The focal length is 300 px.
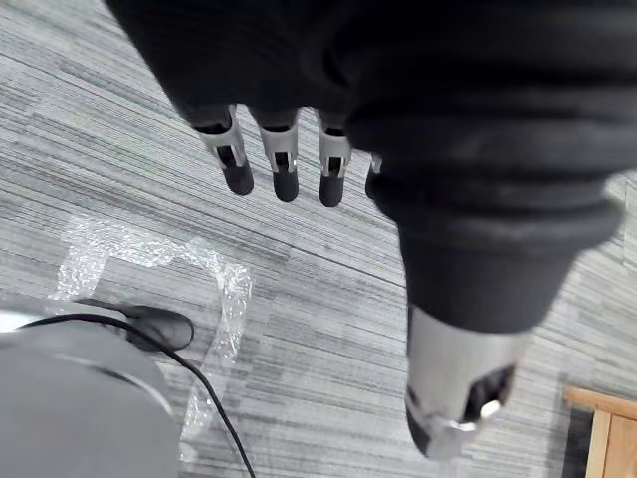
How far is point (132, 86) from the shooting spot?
0.535 metres

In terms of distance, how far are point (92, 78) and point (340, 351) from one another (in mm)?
671

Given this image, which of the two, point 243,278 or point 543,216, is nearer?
point 543,216

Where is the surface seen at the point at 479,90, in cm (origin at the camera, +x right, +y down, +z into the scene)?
(2.1, -2.2, 4.1)

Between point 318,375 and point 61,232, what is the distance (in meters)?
0.507

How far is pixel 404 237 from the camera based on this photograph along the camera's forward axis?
0.062m

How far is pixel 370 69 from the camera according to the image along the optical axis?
4.8 cm

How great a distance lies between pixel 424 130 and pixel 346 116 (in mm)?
20

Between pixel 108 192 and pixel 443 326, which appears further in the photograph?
pixel 108 192

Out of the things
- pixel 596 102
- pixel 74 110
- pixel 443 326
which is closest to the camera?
pixel 596 102

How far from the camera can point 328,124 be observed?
0.135 meters

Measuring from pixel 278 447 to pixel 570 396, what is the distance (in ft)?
2.684

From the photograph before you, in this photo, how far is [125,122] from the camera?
1.726 feet

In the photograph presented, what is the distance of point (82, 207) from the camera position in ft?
1.619

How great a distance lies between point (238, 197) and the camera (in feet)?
1.882

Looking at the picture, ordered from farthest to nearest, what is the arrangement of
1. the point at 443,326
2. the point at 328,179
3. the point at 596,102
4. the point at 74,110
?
the point at 74,110 > the point at 328,179 > the point at 443,326 > the point at 596,102

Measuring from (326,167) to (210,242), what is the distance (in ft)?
1.427

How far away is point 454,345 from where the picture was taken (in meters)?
0.065

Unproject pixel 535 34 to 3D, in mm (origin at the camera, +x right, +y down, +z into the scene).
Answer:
(24, -25, 35)

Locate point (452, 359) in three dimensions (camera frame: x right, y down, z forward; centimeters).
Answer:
(2.8, 2.4, 6.7)

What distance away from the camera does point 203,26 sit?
0.192ft

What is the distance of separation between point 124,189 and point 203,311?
248 mm

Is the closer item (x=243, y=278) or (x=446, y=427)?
(x=446, y=427)
